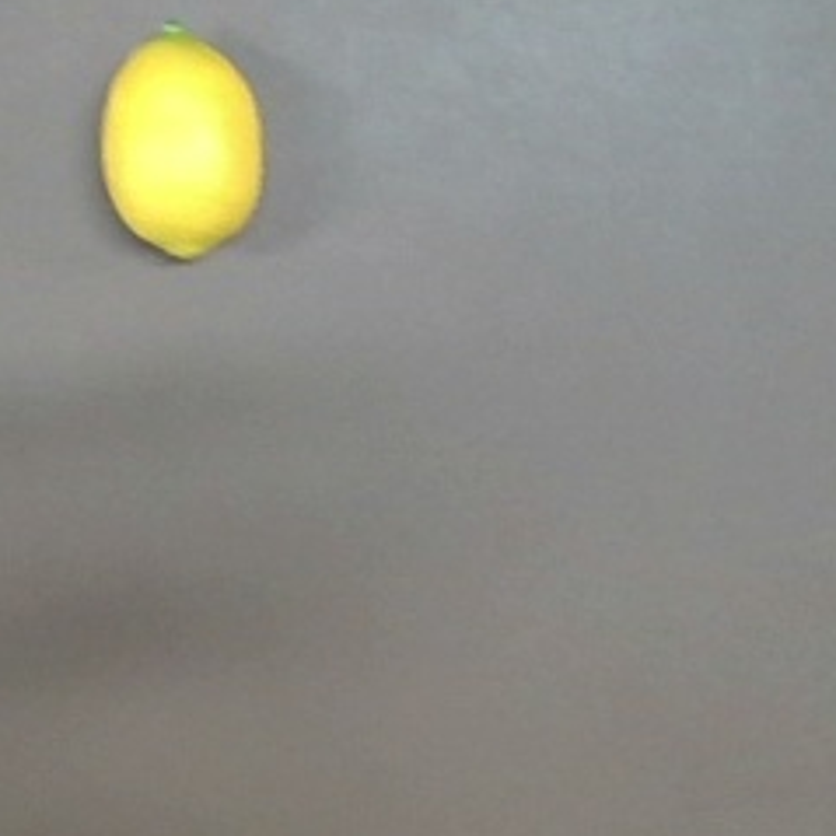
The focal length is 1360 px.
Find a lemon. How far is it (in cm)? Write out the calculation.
Pixel: (183, 145)
Endpoints: (181, 26), (181, 260)
Size in the image = 260 - 26 = 234 px
Actual size ≈ 9.4 cm
Distance from the camera = focal length · actual size / size in the image = 1360 · 9.4 / 234 = 54.6 cm
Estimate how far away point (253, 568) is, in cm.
61.1
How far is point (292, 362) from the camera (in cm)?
59.3
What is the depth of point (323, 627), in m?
0.61
